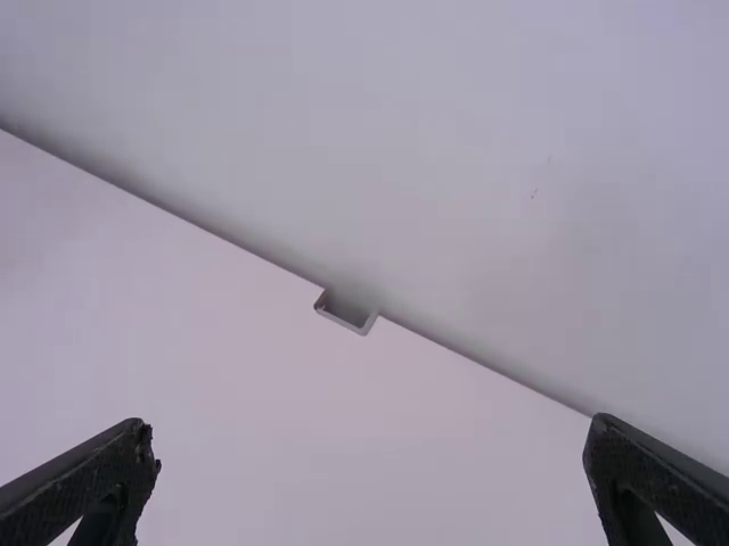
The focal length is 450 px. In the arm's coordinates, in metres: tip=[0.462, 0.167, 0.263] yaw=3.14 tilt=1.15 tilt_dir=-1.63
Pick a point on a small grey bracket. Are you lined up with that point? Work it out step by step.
Small grey bracket: pixel (347, 311)
Going straight down, the gripper lands: below the picture
Error right in the picture ≈ 0.019 m
Error up in the picture ≈ 0.263 m
Picture right, in the arm's axes = (cos(yaw), sin(yaw)) = (cos(3.14), sin(3.14)) = (-1.000, 0.002)
Picture up, in the arm's axes = (-sin(yaw), cos(yaw)) = (-0.002, -1.000)
Move = error right × picture right + error up × picture up = 0.019 × (-1.000, 0.002) + 0.263 × (-0.002, -1.000) = (-0.020, -0.263) m
Target = tip + move = (0.462, 0.167) + (-0.020, -0.263) = (0.442, -0.096) m
Length of the move = √((-0.020)² + (-0.263)²) = 0.264 m
Lined up (within 0.02 m)? 0.264 ≥ 0.02, so no
